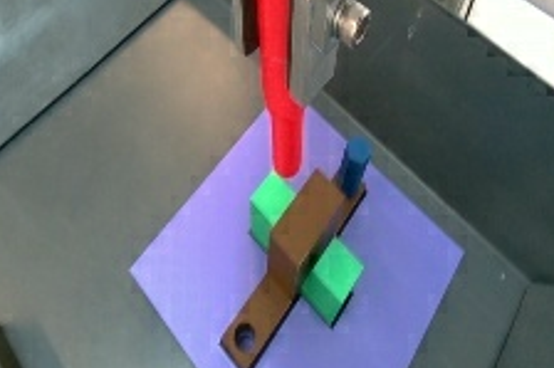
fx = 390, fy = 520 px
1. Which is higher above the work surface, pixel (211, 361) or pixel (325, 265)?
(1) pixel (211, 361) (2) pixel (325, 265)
(2) pixel (325, 265)
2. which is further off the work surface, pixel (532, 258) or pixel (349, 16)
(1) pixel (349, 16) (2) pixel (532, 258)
(1) pixel (349, 16)
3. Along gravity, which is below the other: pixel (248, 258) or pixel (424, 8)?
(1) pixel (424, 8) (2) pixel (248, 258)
(2) pixel (248, 258)
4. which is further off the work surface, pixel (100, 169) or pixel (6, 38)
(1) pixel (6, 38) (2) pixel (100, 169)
(1) pixel (6, 38)
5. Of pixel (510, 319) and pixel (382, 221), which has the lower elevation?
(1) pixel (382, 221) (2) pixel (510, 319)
(2) pixel (510, 319)
